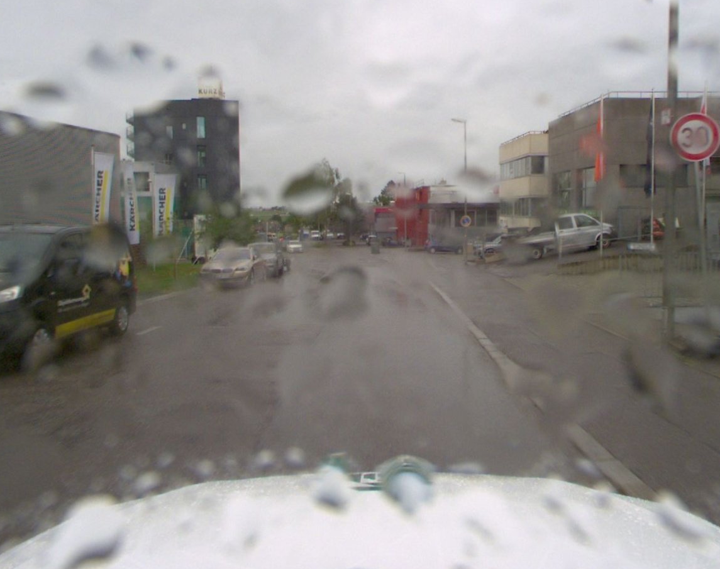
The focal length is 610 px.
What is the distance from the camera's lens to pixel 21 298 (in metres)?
7.45

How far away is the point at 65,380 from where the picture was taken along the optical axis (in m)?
6.88

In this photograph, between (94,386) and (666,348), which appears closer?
(94,386)

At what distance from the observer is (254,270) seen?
2183 centimetres

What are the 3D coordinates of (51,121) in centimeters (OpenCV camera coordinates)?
(-1553, -816, 3046)

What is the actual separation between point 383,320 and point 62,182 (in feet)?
86.2

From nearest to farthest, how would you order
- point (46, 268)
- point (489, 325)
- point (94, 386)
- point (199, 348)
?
point (94, 386), point (46, 268), point (199, 348), point (489, 325)

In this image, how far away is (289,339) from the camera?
9644 mm

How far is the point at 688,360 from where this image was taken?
7.33 m

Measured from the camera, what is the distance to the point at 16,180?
2847 cm

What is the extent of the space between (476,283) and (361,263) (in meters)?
19.4

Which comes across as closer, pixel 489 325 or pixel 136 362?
pixel 136 362

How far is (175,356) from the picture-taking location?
824 centimetres

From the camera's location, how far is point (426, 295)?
17.0 m

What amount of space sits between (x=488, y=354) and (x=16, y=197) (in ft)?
89.5

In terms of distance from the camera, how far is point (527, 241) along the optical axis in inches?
1156

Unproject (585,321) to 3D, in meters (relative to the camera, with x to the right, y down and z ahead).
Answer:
(3.87, 0.61, 10.48)

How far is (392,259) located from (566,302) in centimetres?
2958

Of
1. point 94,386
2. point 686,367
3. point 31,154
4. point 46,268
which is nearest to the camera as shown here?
point 94,386

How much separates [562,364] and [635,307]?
5.26m

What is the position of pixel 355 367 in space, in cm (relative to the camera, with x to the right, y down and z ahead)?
(-5, 99, 758)

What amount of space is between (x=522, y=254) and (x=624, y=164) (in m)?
23.9

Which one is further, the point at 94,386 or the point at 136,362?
the point at 136,362
